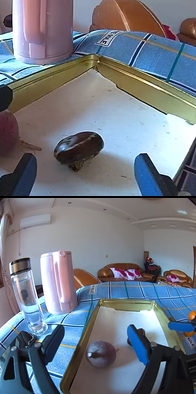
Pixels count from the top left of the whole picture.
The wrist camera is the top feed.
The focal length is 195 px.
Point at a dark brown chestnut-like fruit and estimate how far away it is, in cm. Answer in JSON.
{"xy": [79, 146], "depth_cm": 15.8}
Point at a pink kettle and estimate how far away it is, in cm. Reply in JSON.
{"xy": [44, 8], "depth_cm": 30.1}
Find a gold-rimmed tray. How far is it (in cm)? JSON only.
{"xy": [158, 86], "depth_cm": 25.0}
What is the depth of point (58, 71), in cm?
26.6
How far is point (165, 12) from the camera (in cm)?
218.5
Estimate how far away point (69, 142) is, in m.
0.161
